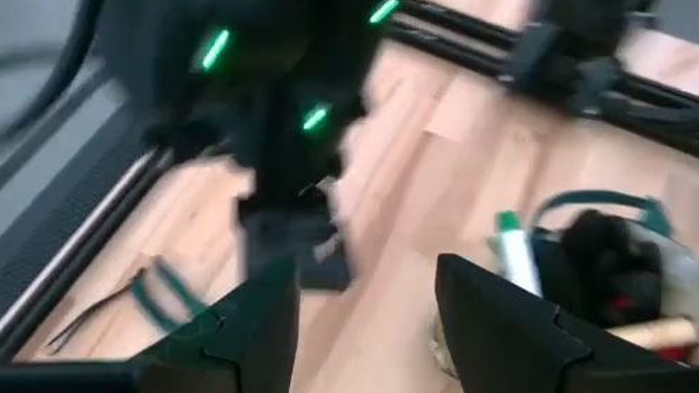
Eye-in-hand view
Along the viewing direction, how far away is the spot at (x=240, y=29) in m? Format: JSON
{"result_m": 0.146}

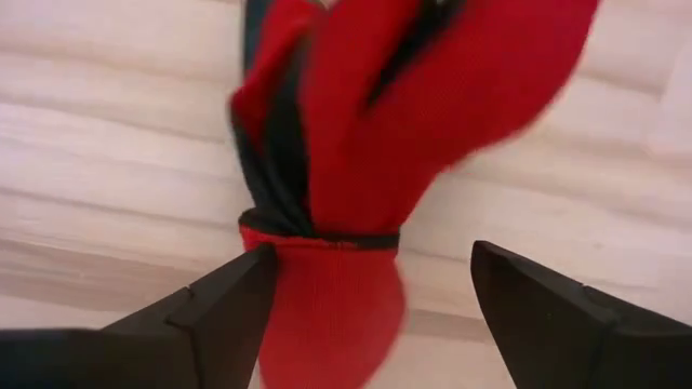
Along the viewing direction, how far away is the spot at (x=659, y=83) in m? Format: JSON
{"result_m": 0.144}

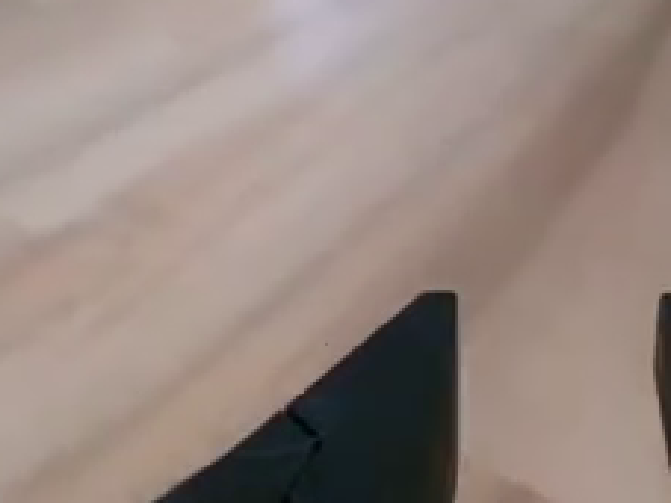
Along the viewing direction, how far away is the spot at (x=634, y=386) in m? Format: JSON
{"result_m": 0.285}

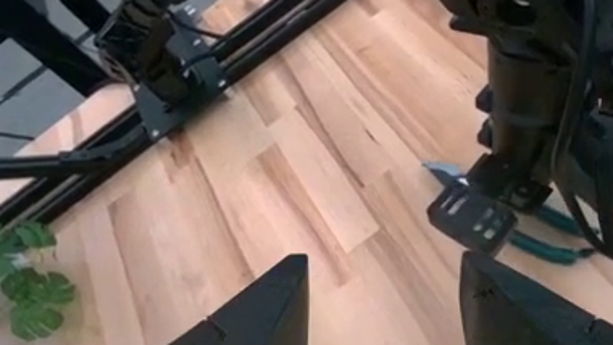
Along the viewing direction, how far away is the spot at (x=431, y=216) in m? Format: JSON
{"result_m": 0.363}

